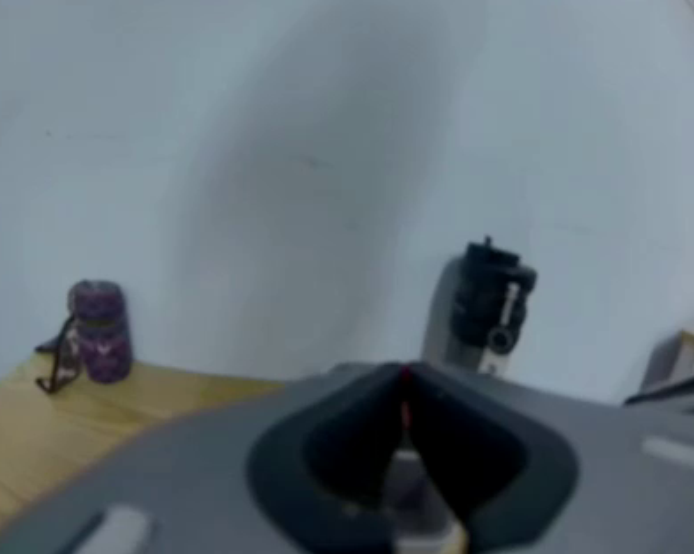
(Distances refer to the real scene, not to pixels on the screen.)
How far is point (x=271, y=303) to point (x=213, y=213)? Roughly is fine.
About 11cm.
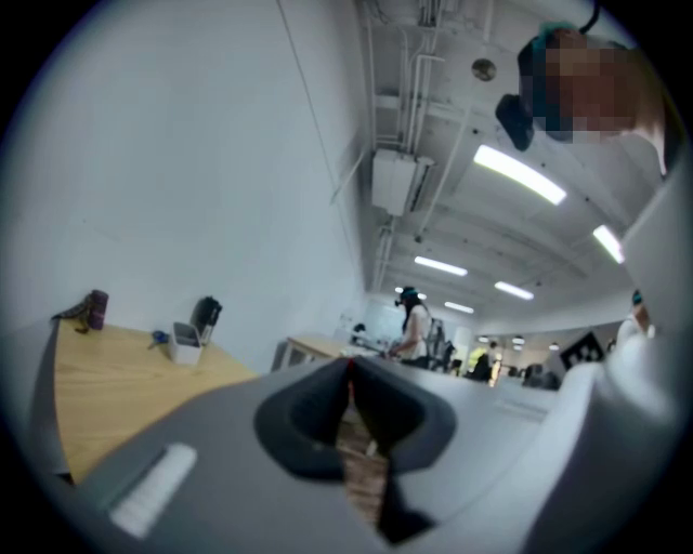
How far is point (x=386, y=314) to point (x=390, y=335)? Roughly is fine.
About 82cm.
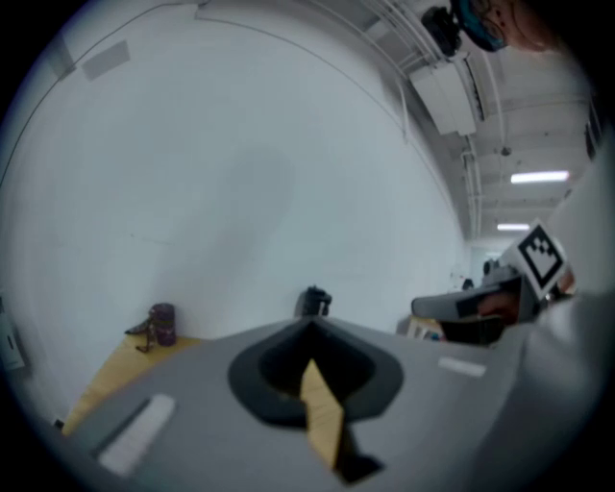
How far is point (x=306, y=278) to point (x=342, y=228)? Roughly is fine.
About 24cm.
